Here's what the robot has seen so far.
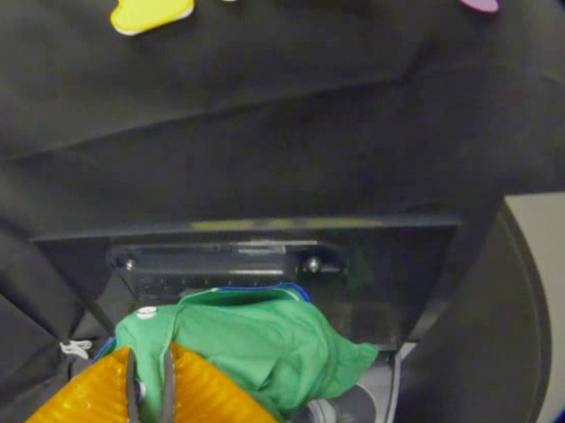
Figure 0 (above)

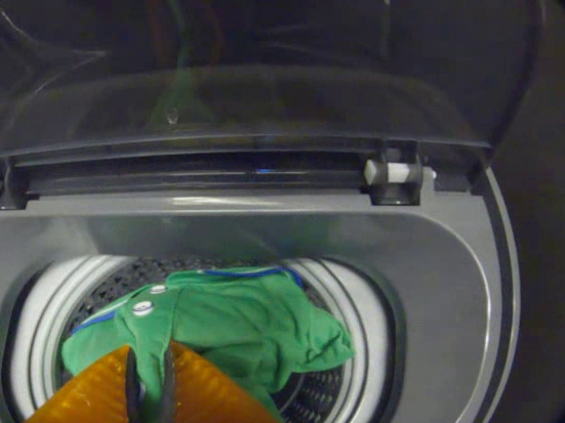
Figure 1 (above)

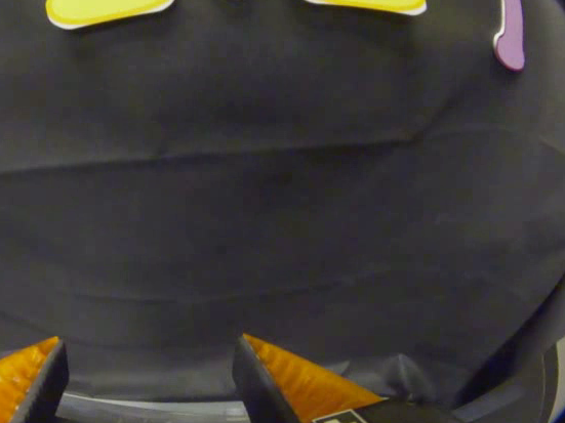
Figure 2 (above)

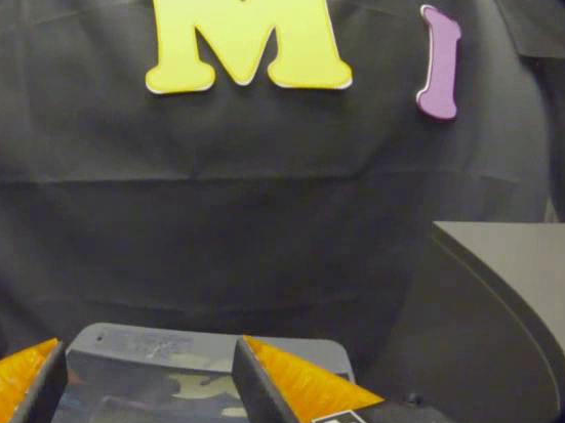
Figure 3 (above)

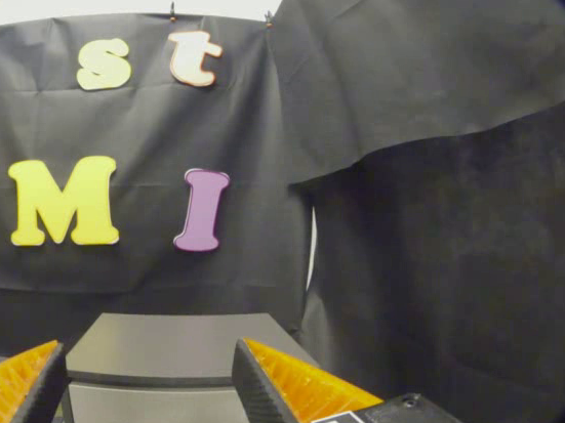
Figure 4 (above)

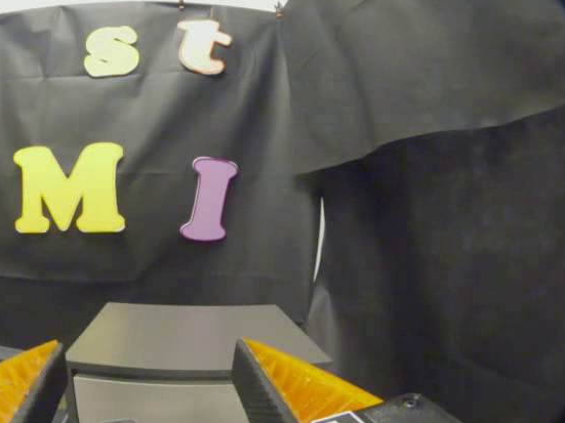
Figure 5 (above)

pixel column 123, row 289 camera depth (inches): 36.2
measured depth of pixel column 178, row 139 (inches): 38.6
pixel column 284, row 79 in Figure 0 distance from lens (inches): 18.2
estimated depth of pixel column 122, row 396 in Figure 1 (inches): 3.4
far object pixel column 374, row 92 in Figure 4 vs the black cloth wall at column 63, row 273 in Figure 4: black cloth wall at column 63, row 273 in Figure 4
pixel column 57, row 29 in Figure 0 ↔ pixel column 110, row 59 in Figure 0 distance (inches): 4.3
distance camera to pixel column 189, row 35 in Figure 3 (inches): 19.2
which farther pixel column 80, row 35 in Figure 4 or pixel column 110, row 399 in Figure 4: pixel column 80, row 35 in Figure 4
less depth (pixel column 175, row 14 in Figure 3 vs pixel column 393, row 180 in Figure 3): pixel column 175, row 14 in Figure 3
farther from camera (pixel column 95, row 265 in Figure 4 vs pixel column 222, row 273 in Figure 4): pixel column 222, row 273 in Figure 4
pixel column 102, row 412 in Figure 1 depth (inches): 2.9
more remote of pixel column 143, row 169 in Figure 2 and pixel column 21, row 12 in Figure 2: pixel column 143, row 169 in Figure 2
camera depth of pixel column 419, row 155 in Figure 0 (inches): 22.5
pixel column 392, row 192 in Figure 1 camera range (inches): 8.1
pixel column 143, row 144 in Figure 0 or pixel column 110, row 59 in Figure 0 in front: pixel column 110, row 59 in Figure 0
